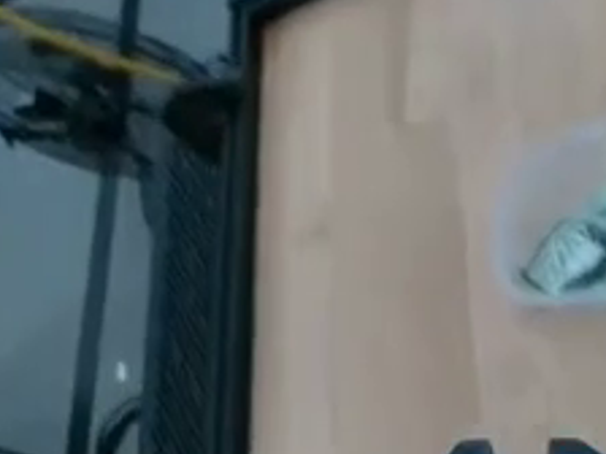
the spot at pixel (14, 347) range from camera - 2.243 m
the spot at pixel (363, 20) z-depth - 0.673 m
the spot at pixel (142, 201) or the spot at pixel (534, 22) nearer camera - The spot at pixel (534, 22)
